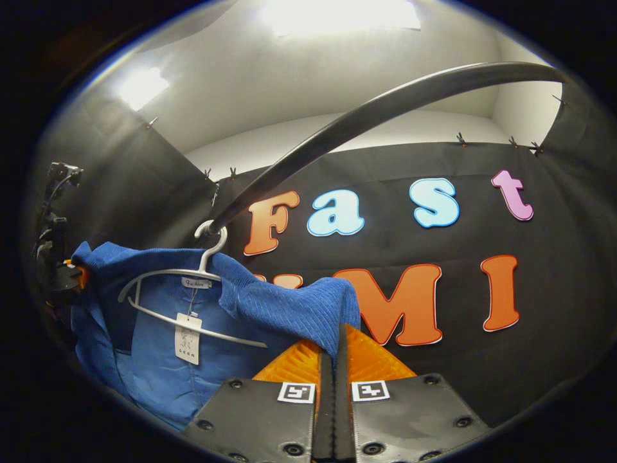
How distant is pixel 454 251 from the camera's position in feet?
1.887

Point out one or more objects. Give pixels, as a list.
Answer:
- black rail (366, 116)
- paper tag (187, 339)
- corduroy jacket (160, 334)
- white hanger (168, 274)

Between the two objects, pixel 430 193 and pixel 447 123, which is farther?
pixel 447 123

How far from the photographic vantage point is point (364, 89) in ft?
5.067

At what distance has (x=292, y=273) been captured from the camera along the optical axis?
0.766 m

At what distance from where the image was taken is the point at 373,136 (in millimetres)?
1519

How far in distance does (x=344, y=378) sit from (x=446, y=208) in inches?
31.66

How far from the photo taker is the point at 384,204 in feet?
2.552

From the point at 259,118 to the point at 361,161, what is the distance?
1.728 meters

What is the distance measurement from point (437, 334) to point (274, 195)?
973 millimetres

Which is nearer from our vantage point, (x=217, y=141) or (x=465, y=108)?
(x=465, y=108)

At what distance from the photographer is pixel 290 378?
0.245ft

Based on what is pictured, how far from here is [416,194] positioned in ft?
2.430

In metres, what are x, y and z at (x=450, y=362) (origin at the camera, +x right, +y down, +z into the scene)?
(0.439, 0.478, 0.404)

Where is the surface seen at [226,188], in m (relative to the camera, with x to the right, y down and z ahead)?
(-0.509, -0.297, 1.172)

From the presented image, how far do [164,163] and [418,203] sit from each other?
1.368m

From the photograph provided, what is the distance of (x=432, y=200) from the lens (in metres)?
0.700

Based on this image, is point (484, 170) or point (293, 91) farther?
point (293, 91)
